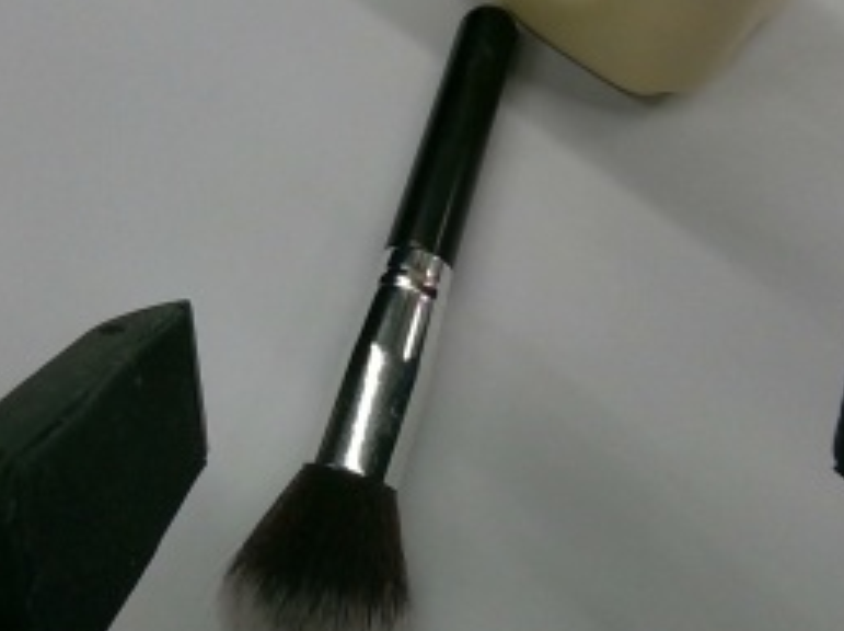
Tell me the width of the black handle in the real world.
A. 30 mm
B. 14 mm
B. 14 mm
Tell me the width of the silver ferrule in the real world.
16 mm.
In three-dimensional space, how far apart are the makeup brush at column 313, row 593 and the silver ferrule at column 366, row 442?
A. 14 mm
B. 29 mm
B. 29 mm
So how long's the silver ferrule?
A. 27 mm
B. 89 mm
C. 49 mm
C. 49 mm
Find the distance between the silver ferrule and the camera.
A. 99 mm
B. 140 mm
B. 140 mm
